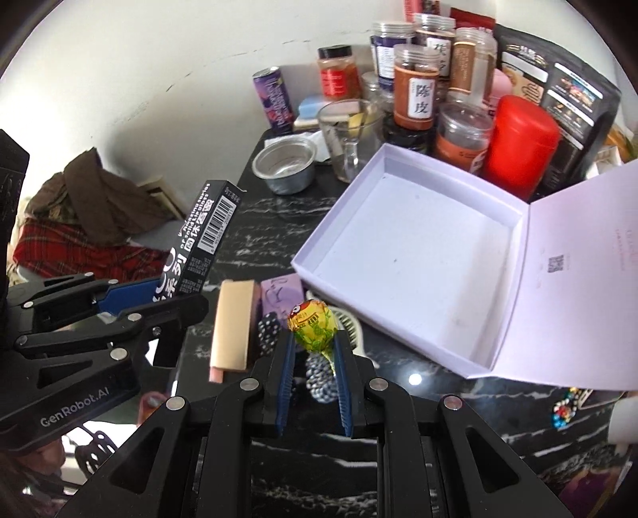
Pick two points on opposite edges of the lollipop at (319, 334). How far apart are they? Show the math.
Real size ≈ 2.2 cm
Edge pixels: (306, 350), (335, 316)
Size in pixels = sqrt((335 - 306)^2 + (350 - 316)^2) = 45 px
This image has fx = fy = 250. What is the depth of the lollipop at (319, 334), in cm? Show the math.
Distance = focal length * real size / size in pixels = 250 * 2.2 / 45 = 12.2 cm
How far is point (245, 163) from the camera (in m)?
0.619
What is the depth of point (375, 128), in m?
0.266
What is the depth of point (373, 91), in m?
0.334
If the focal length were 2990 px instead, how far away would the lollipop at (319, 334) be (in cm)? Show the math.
Distance = focal length * real size / size in pixels = 2990 * 2.2 / 45 = 146.2 cm
